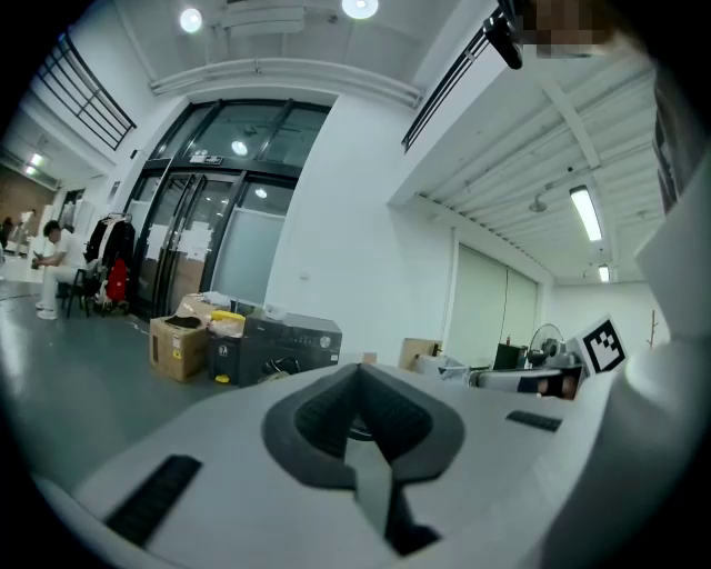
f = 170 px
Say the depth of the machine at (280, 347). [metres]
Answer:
About 0.89 m.
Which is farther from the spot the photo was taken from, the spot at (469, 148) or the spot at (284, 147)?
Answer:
The spot at (284, 147).
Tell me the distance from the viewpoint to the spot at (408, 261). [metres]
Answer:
About 2.10 m.
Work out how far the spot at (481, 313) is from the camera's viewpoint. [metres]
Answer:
About 2.54 m.
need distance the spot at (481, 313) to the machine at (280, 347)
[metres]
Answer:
About 3.14 m.
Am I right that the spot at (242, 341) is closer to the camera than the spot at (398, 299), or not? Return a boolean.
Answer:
True
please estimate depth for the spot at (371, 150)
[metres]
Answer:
About 2.11 m.
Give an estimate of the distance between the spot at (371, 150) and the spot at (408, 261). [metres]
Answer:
About 1.75 m.
